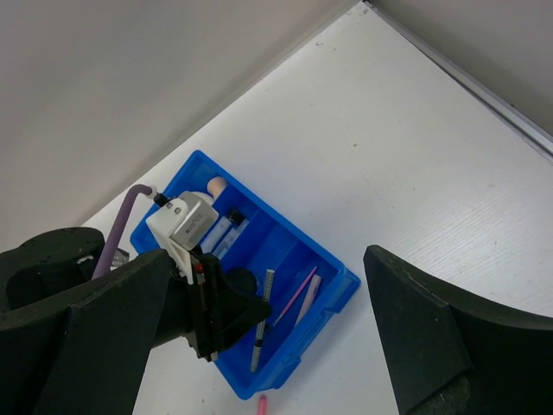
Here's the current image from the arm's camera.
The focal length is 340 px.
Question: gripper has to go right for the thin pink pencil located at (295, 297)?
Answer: Yes.

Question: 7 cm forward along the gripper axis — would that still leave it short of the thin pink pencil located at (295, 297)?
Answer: Yes.

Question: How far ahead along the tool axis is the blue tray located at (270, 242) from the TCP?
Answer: 8.8 in.

